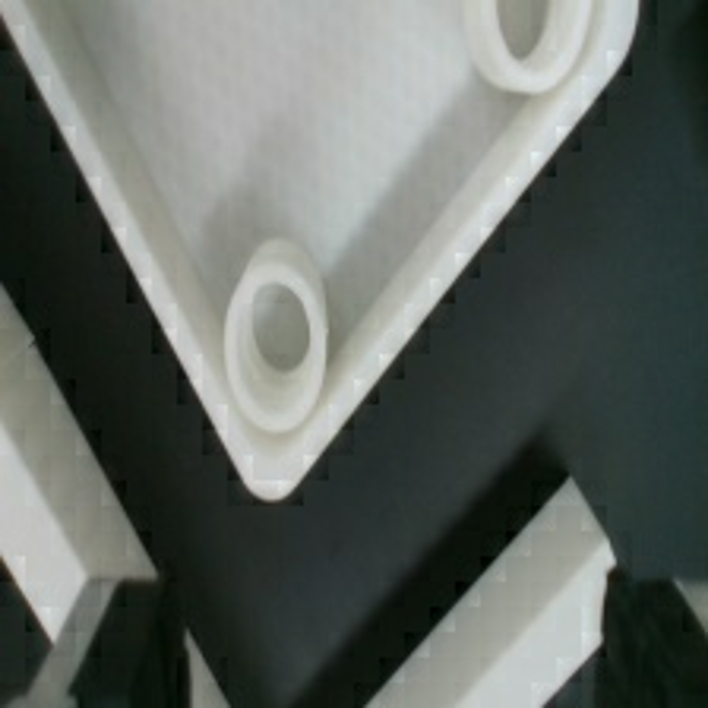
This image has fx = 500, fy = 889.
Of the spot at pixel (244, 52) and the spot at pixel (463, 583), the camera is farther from the spot at pixel (463, 583).
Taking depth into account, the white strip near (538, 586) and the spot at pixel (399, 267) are 8 cm apart.
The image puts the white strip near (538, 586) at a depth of 19 cm.
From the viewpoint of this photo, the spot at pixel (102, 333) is 19 cm away.
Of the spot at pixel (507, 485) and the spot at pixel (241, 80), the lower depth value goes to the spot at pixel (241, 80).
